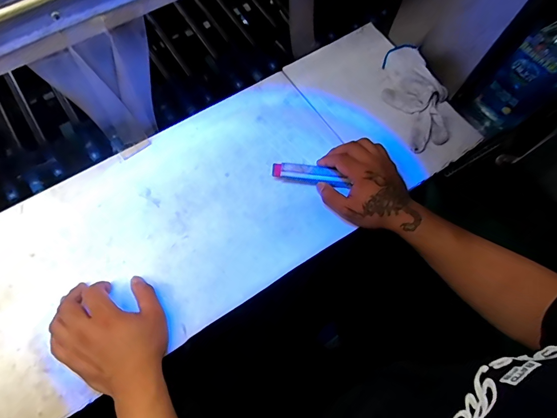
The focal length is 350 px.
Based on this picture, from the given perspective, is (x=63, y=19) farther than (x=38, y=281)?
No

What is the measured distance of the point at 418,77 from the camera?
56.7 cm

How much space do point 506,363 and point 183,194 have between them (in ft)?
1.413

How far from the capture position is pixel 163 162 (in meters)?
0.541

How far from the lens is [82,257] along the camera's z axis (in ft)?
1.600

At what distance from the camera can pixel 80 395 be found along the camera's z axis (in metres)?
0.431

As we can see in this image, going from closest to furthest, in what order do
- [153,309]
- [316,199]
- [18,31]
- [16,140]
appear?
[18,31], [153,309], [316,199], [16,140]

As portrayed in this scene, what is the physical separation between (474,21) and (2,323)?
2.548ft

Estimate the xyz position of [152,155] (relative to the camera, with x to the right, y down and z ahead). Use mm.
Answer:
(-194, -82, 544)

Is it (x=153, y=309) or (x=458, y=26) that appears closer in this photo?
(x=153, y=309)

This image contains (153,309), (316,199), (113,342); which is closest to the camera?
(113,342)

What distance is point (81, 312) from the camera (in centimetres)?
41.6

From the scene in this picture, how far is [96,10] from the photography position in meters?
0.364

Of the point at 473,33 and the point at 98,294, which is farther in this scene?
the point at 473,33

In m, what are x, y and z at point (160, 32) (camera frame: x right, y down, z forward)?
(-0.229, -0.342, 0.686)

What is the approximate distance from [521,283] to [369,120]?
315 millimetres

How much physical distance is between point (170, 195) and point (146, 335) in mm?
199

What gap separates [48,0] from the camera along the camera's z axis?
0.336 m

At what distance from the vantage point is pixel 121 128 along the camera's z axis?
0.536 meters

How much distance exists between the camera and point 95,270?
0.481 meters

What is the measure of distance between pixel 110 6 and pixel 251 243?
12.64 inches

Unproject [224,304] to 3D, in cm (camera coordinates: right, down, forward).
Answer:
(-7.3, 12.9, 47.6)

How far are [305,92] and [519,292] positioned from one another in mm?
422
